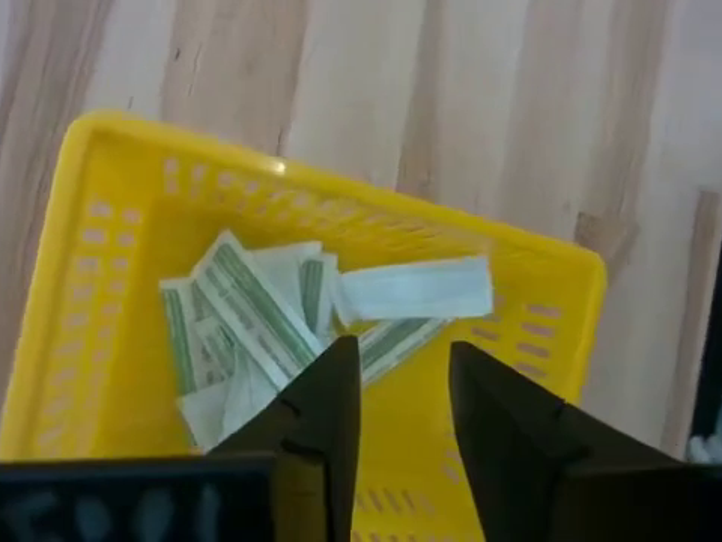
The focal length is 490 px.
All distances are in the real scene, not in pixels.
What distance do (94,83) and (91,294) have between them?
7.1 cm

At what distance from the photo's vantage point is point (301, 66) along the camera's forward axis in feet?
0.567

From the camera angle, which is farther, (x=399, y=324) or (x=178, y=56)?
(x=399, y=324)

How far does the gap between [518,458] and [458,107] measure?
15.6 cm

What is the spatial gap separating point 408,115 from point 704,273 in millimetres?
181

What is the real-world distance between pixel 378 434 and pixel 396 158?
0.107 metres

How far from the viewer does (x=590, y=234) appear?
0.724 ft

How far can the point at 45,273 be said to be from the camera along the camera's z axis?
0.104m

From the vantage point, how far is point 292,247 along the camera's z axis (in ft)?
0.563

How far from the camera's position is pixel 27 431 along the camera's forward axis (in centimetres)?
10.7

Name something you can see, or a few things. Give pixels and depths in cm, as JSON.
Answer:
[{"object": "white strip packet", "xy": [411, 286], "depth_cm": 16.5}, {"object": "yellow tray", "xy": [109, 167], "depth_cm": 11.5}]

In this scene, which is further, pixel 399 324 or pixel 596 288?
pixel 399 324

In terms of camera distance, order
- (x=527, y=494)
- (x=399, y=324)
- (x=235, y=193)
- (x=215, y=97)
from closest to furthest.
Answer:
(x=527, y=494)
(x=235, y=193)
(x=215, y=97)
(x=399, y=324)

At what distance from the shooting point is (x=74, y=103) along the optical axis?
0.151 m

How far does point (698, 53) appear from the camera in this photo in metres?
0.234

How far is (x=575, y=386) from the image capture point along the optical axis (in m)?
0.152

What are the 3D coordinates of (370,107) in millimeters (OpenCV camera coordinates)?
(4, -61, 182)

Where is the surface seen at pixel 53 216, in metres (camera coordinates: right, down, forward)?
(-0.065, -0.012, 0.103)
